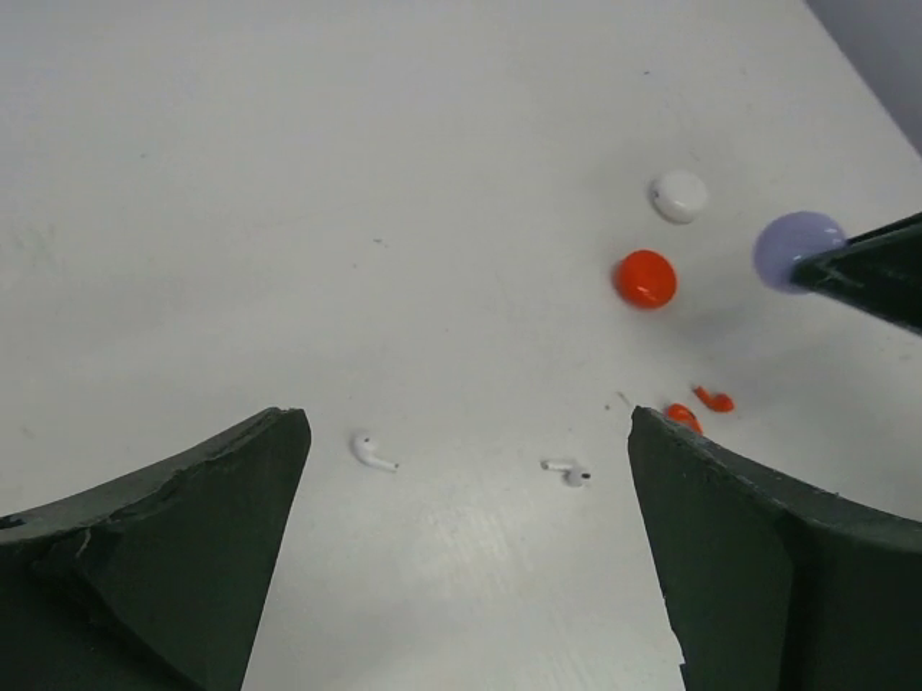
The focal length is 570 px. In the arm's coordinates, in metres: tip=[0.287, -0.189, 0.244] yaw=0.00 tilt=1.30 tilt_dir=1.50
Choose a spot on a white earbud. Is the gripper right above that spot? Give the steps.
White earbud: pixel (363, 446)
Spot straight below the gripper: (374, 521)
Gap right in the image ≈ -0.011 m
Gap up in the image ≈ 0.045 m
Image right, in the arm's axes = (cos(yaw), sin(yaw)) = (cos(0.00), sin(0.00)) = (1.000, 0.000)
Image up, in the arm's axes = (-sin(yaw), cos(yaw)) = (0.000, 1.000)
Move = gap right × image right + gap up × image up = -0.011 × (1.000, 0.000) + 0.045 × (0.000, 1.000) = (-0.011, 0.045) m
New position = tip + move = (0.287, -0.189) + (-0.011, 0.045) = (0.276, -0.144) m
Distance to move = √((-0.011)² + 0.045²) = 0.046 m
Lined up (within 0.02 m)? 0.046 ≥ 0.02, so no
